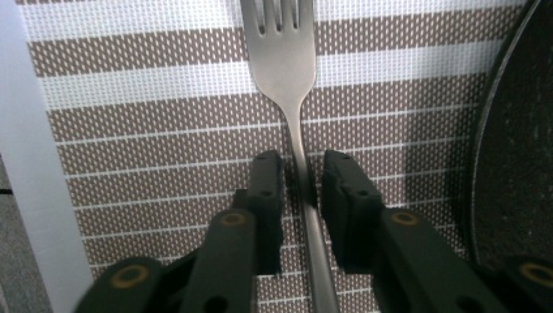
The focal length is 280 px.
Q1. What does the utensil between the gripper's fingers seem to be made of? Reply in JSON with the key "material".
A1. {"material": "metal"}

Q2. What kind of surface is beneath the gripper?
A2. A striped woven placemat

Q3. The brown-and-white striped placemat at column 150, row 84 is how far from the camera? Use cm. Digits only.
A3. 10.0

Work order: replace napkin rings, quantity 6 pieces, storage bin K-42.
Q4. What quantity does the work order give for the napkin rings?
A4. 6 pieces

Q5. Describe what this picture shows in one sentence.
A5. A black two-fingered gripper is positioned around the handle of a silver fork lying on a brown-and-white striped placemat, with part of a dark, round-edged object at the right.

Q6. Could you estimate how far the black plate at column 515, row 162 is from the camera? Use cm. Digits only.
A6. 10.2

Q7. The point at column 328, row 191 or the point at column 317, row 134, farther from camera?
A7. point at column 317, row 134

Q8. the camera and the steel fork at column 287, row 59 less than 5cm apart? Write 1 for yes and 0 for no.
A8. 0

